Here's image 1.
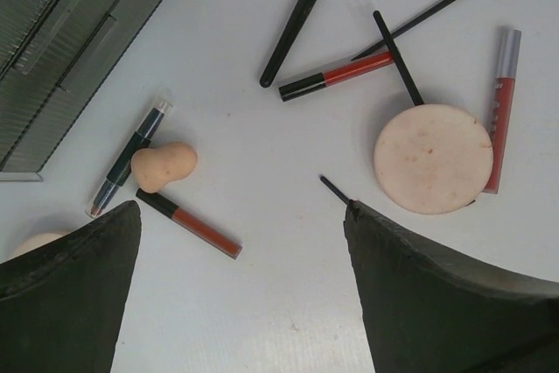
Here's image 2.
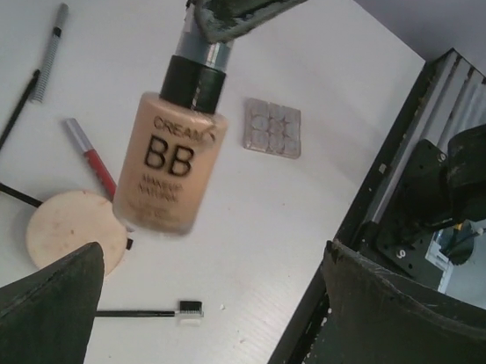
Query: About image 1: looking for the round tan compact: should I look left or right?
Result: right
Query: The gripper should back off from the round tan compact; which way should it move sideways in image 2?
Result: right
